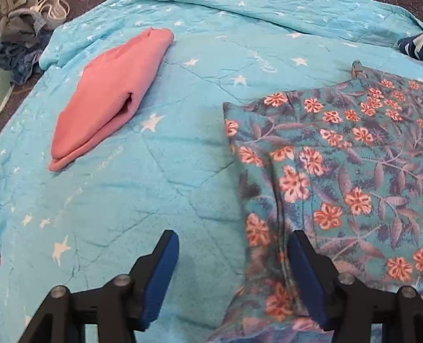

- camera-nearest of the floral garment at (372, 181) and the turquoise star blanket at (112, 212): The floral garment.
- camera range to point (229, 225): 5.3 inches.
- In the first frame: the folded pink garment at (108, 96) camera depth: 9.7 inches.
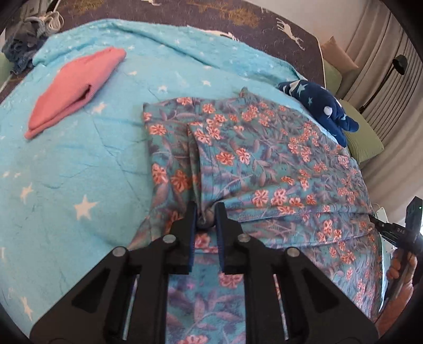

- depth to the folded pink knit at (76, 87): 6.6 inches.
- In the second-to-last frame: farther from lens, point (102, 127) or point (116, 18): Point (116, 18).
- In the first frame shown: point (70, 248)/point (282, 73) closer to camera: Point (70, 248).
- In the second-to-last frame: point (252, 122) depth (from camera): 6.7 inches.
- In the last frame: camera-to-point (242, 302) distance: 3.2 inches.
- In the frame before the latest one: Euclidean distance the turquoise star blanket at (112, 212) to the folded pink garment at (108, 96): 6.1 inches.
